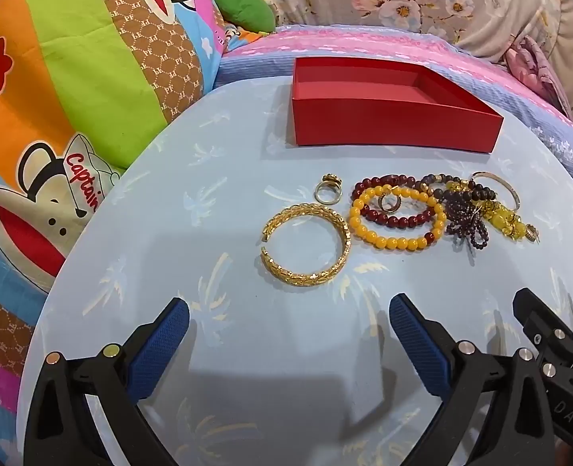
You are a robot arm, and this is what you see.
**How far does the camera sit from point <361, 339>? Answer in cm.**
11.6 cm, roughly.

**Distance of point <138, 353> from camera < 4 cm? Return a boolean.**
false

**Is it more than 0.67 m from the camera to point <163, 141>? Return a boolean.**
false

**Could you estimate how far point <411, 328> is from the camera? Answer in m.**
About 0.087 m.

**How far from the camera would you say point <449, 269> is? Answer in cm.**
13.4 cm.

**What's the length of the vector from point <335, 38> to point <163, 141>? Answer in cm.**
That's roughly 69.1 cm.

